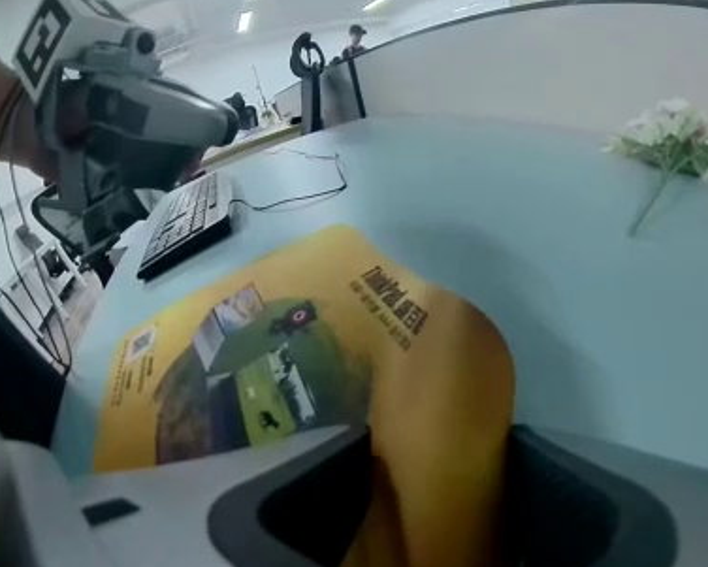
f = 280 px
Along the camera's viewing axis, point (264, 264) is 26.9 cm out.
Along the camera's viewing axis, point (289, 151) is 75.5 cm out.
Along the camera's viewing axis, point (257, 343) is 18.8 cm out.
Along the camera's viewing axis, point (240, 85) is 489.7 cm out.
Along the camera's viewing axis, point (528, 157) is 31.7 cm out.
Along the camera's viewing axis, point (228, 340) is 20.0 cm out.
